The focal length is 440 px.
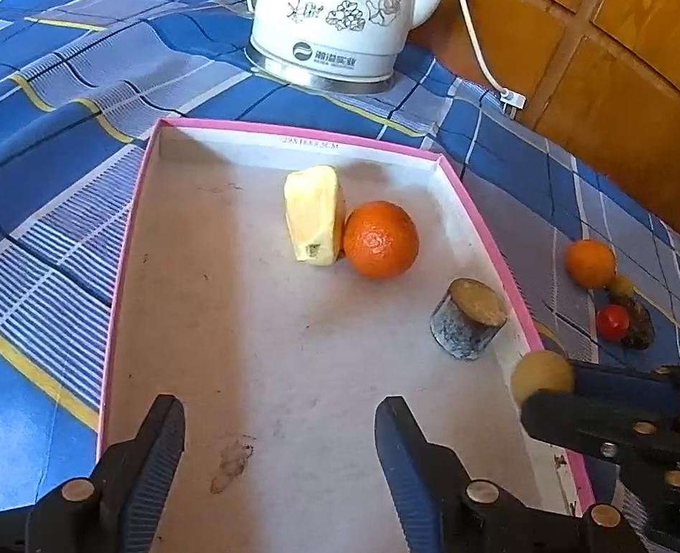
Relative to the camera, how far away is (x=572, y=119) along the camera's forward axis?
0.499 meters

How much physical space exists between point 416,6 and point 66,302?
38.4 cm

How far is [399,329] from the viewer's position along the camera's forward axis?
0.215 metres

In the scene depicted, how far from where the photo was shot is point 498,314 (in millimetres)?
208

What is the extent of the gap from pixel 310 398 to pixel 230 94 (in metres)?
0.258

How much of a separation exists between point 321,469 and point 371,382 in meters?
0.047

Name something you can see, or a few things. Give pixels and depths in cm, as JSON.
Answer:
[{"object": "small round tan fruit", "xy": [537, 372], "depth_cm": 15.3}, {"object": "short cylinder chunk", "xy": [468, 318], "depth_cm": 20.1}]

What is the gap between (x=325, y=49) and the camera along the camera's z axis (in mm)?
351

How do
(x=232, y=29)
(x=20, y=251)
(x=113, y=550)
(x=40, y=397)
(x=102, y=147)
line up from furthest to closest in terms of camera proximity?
(x=232, y=29) > (x=102, y=147) > (x=20, y=251) > (x=40, y=397) > (x=113, y=550)

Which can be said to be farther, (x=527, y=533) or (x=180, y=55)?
(x=180, y=55)

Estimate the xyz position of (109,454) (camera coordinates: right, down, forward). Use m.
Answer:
(-0.049, 0.039, 0.081)

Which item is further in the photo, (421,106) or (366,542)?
(421,106)

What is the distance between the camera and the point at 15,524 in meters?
0.057

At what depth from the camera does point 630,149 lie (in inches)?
19.12

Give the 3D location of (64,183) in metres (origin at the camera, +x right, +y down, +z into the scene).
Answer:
(-0.158, -0.056, 0.215)

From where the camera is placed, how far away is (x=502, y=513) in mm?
71

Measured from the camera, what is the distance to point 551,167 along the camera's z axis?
1.445 ft

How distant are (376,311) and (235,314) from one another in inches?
2.76
